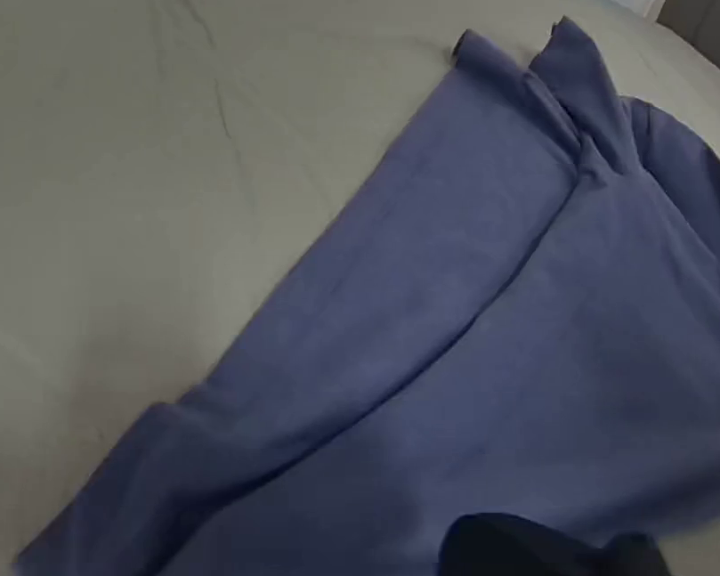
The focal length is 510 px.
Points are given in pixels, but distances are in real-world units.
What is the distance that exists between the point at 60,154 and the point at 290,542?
0.20 m

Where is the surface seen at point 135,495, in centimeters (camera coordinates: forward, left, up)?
(14.1, 6.7, -6.8)

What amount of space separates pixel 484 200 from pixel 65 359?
0.790 ft

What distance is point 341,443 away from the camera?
180mm

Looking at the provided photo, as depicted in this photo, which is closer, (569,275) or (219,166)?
(219,166)

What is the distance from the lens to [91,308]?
0.559 ft

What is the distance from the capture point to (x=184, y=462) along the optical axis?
15.3 centimetres

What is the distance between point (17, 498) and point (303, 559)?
0.10 m

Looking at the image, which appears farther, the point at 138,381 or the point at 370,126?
the point at 370,126

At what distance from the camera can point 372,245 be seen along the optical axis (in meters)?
0.24

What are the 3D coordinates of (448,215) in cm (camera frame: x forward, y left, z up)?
(27.7, -4.9, 3.8)

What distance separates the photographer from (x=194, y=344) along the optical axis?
180 mm

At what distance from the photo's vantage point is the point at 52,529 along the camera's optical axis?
125mm

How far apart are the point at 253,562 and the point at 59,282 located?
0.416 ft

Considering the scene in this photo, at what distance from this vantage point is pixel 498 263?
27.1 centimetres

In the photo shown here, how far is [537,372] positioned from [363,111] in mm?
182

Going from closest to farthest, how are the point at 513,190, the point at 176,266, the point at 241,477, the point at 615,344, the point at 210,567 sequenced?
the point at 210,567
the point at 241,477
the point at 176,266
the point at 615,344
the point at 513,190

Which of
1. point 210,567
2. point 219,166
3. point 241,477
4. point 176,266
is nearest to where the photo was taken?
point 210,567

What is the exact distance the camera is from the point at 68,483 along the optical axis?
0.441 ft

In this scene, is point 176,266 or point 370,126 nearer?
point 176,266

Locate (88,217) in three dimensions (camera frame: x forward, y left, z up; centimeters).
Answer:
(19.2, 11.4, 3.1)

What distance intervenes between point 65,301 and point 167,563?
104 mm

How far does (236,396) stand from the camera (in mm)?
175
